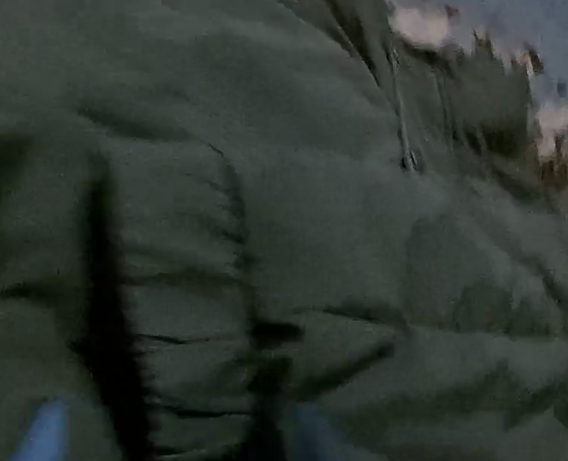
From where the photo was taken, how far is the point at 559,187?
39.09 inches

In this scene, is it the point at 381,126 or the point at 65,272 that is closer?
the point at 65,272

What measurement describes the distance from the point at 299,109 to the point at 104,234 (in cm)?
12.4

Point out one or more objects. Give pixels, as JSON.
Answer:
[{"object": "sleeve cuff", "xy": [186, 321]}]

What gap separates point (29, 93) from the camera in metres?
0.145

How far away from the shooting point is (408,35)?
739 millimetres

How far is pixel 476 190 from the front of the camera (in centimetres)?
31.4

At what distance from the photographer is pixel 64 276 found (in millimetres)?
138

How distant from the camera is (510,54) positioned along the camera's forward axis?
745 mm

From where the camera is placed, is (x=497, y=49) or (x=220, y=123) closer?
(x=220, y=123)

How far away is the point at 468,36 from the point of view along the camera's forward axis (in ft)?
2.398

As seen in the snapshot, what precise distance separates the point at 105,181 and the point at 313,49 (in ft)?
0.539

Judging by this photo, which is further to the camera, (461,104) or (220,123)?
(461,104)

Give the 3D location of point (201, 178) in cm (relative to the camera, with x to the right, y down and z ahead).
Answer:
(-2.8, -1.8, 15.9)

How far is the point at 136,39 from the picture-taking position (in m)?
0.189

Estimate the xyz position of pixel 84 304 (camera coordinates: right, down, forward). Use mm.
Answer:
(-65, 24, 141)

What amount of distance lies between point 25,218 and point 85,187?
2.4cm

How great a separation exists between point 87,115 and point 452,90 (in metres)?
0.284
